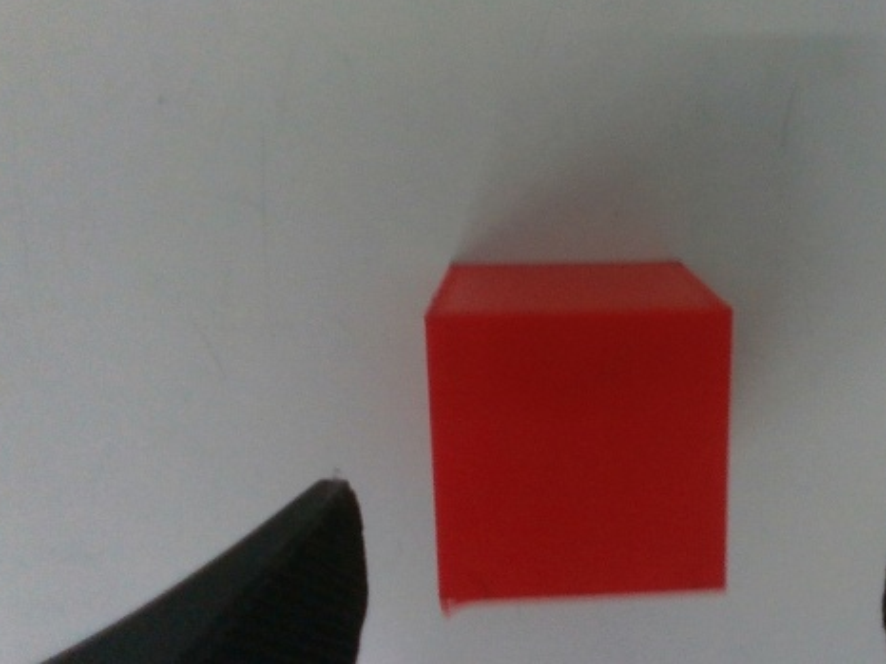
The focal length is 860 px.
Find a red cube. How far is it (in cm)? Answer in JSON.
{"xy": [578, 427], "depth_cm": 13.5}
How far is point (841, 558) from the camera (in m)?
0.198
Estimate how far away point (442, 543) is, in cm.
13.8
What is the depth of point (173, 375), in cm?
17.8
